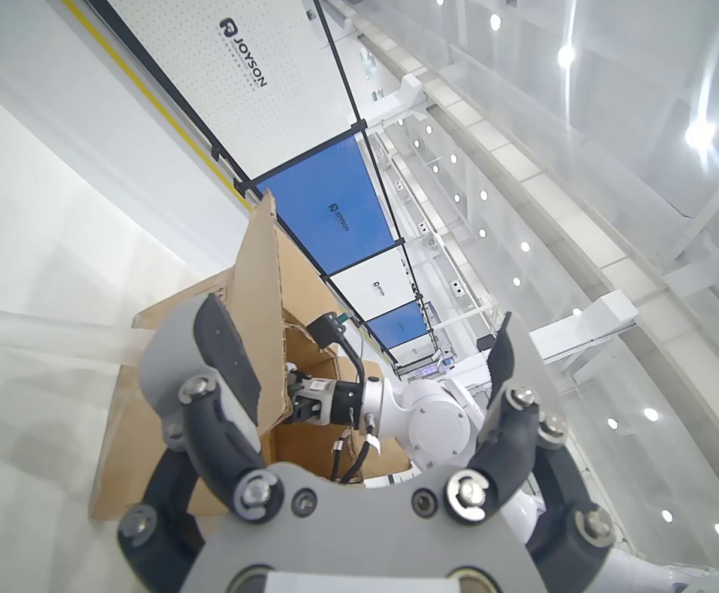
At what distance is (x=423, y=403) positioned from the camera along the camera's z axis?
34.3 cm

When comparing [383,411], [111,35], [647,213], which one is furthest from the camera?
[647,213]

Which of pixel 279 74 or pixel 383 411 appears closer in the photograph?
pixel 383 411

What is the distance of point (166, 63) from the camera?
1641 mm

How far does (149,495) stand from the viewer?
0.072 m

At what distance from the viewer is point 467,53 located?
599.1 centimetres

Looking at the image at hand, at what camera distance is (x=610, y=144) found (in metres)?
4.319

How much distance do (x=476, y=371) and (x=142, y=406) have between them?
5753 mm

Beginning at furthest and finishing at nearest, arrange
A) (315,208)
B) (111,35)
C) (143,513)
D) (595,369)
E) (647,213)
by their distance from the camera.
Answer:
(595,369)
(647,213)
(315,208)
(111,35)
(143,513)

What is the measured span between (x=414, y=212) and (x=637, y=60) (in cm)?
491.4

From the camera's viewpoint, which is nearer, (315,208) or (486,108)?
(315,208)

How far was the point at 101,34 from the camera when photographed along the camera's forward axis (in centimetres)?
142.1

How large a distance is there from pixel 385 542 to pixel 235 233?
222.0 cm

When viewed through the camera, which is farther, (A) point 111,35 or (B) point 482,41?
(B) point 482,41

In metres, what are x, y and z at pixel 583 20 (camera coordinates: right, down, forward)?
(3.268, -4.073, 3.713)

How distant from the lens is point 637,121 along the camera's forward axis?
3.788 meters

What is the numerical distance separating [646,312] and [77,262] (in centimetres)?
624.6

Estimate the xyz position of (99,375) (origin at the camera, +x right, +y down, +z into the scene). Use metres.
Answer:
(-0.290, 0.088, 0.307)

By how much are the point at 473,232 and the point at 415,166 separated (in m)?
2.531

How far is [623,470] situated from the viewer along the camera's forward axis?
4799mm

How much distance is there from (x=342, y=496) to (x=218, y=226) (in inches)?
81.47

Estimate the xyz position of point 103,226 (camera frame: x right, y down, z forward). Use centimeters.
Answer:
(-35.6, -9.8, 38.7)

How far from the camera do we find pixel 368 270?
3493 millimetres
